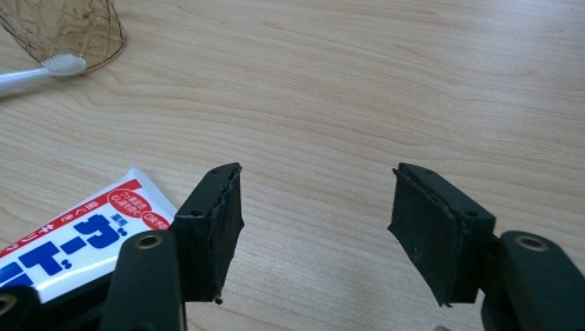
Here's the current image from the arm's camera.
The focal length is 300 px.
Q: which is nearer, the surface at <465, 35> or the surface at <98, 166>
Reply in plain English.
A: The surface at <98, 166> is nearer.
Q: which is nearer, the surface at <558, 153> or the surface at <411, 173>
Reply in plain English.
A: The surface at <411, 173> is nearer.
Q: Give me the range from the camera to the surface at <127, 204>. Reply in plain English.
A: That's 5.8 inches.
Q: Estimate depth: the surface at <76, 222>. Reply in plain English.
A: 5.4 inches or so.
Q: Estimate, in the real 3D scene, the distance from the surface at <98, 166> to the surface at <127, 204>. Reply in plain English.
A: About 2.1 inches.
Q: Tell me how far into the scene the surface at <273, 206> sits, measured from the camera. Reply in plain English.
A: It's roughly 6.4 inches from the lens.
